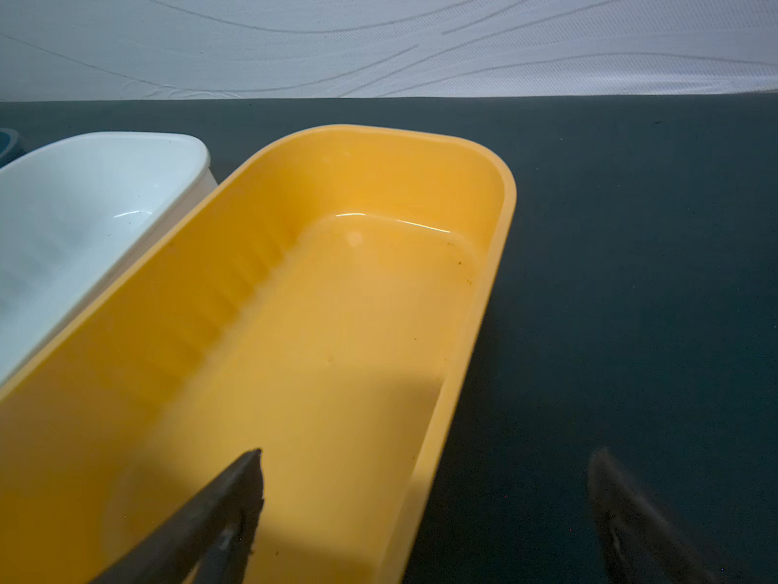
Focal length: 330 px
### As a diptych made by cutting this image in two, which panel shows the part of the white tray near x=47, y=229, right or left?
Left.

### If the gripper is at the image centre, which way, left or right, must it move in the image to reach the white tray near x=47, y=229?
Left.

